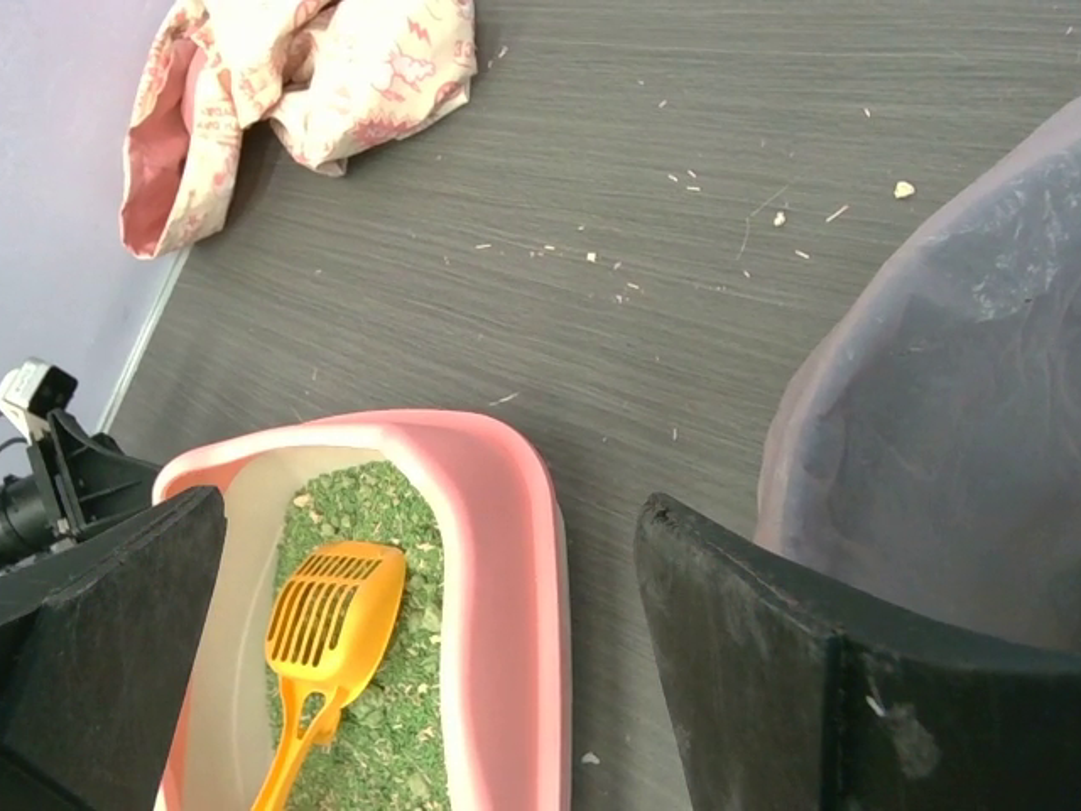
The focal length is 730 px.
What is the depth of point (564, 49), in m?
0.58
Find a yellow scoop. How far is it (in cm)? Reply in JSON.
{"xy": [335, 607], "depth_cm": 48.0}
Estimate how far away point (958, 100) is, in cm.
42.1
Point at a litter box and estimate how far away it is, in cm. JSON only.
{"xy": [470, 463], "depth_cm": 39.0}
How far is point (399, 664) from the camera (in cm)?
50.9
